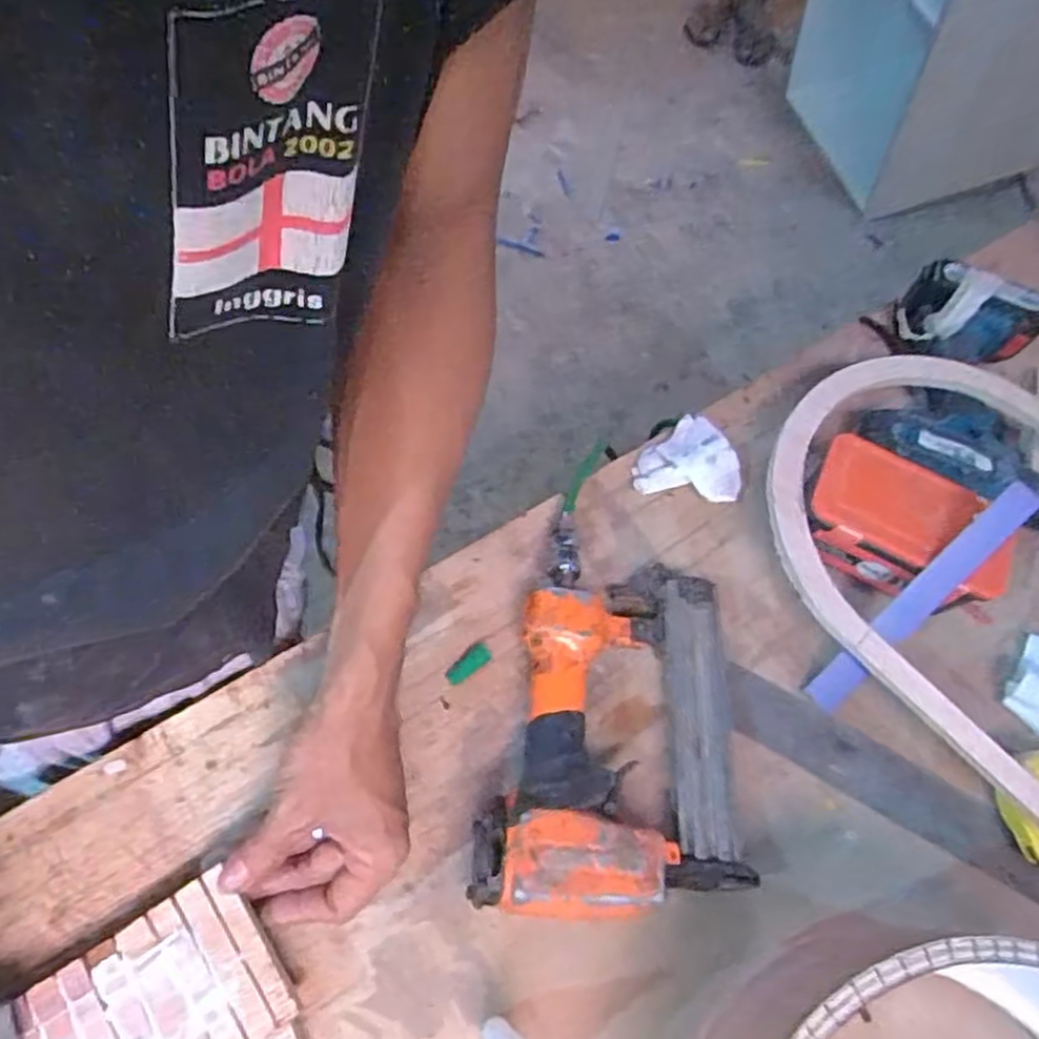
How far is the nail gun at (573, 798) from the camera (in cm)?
49.4
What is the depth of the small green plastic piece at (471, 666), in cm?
53.1
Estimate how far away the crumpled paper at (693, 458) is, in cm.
61.2
